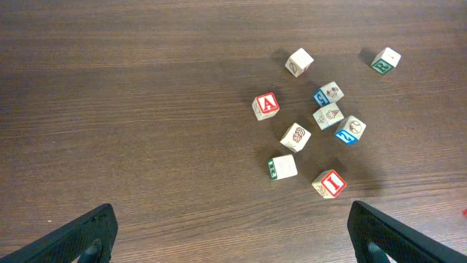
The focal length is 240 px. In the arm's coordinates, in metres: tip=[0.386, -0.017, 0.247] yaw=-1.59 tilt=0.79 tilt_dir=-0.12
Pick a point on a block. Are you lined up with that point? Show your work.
Block: pixel (266, 104)
Going straight down, the gripper lands at: (214, 213)
Gap right in the picture ≈ 0.074 m
Gap up in the picture ≈ 0.160 m
Picture right, in the arm's axes = (cos(yaw), sin(yaw)) = (cos(-1.59), sin(-1.59)) = (-0.019, -1.000)
Picture up, in the arm's axes = (-sin(yaw), cos(yaw)) = (1.000, -0.019)
Move = gap right × picture right + gap up × picture up = 0.074 × (-0.019, -1.000) + 0.160 × (1.000, -0.019) = (0.159, -0.077) m
Target = tip + move = (0.386, -0.017) + (0.159, -0.077) = (0.545, -0.094) m
Distance to move = √(0.159² + (-0.077)²) = 0.177 m
Lined up (within 0.02 m)? 0.177 ≥ 0.02, so no
